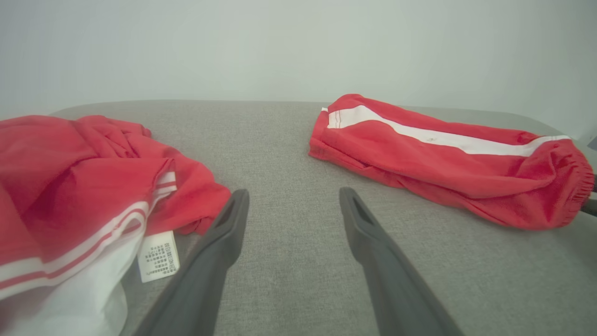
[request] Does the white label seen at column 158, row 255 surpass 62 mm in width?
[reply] no
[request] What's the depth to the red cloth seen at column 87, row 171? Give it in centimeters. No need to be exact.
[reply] I'd say 16 cm.
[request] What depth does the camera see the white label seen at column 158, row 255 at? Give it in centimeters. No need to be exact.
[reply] 16 cm from the camera.
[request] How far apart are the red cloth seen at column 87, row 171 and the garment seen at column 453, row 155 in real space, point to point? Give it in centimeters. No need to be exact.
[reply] They're about 35 cm apart.
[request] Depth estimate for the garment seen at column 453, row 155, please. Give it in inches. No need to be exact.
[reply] 11 in, roughly.
